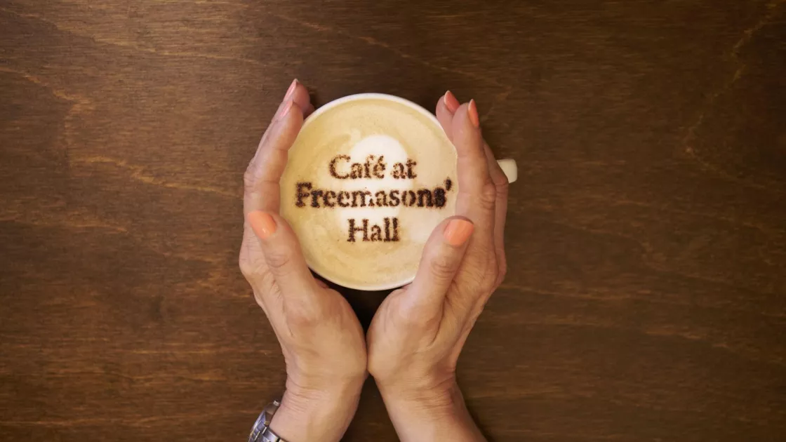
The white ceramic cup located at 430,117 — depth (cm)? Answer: 30.3 cm.
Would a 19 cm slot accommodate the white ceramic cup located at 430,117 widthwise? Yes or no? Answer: Yes.
